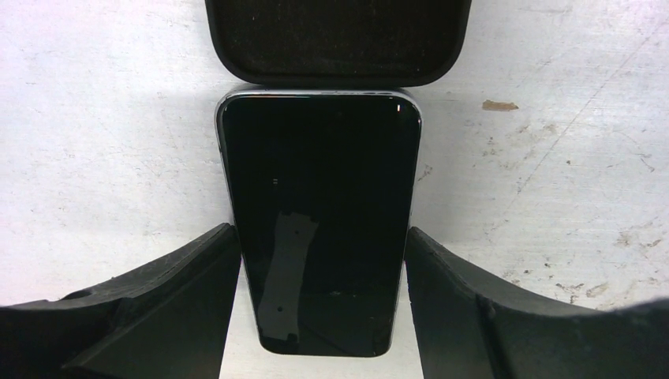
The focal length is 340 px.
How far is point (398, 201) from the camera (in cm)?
13.1
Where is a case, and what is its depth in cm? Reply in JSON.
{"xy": [335, 43], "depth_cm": 10.7}
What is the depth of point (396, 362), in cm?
20.1
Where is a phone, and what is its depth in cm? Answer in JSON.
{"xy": [319, 146], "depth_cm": 12.0}
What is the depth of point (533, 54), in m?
0.111
